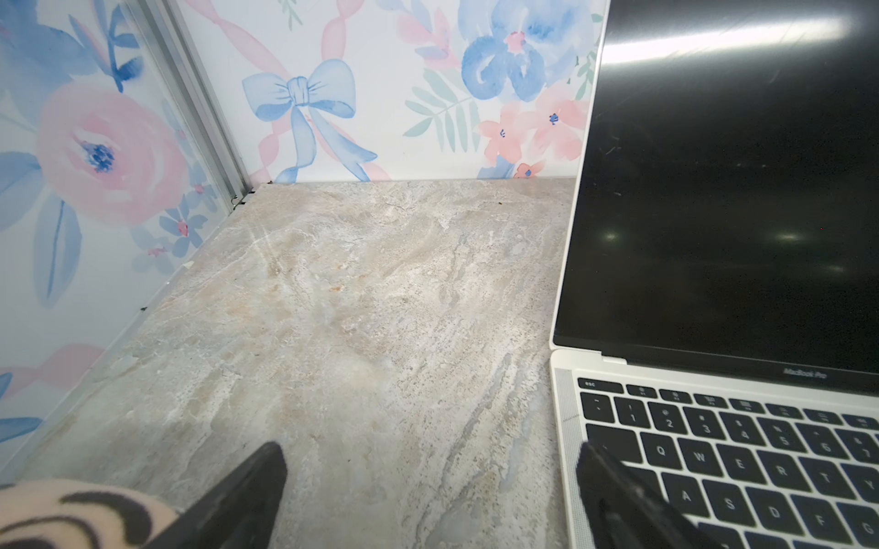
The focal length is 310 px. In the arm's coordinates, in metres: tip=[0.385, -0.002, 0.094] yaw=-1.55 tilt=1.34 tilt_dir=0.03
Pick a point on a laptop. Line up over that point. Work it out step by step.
Laptop: at (715, 341)
Going straight down, the gripper lands at: (441, 530)
Error right in the image: about 0.173 m
Error up in the image: about 0.080 m
Image right, in the arm's axes = (cos(yaw), sin(yaw)) = (cos(-1.55), sin(-1.55)) = (0.021, -1.000)
Image up, in the arm's axes = (-sin(yaw), cos(yaw)) = (1.000, 0.021)
Move = error right * image right + error up * image up = 0.173 * (0.021, -1.000) + 0.080 * (1.000, 0.021) = (0.084, -0.171) m
Target = tip + move = (0.385, -0.002) + (0.084, -0.171) = (0.469, -0.173) m
Distance to move = sqrt(0.084^2 + (-0.171)^2) = 0.191 m
Lined up already (within 0.02 m)? 0.191 >= 0.02, so no
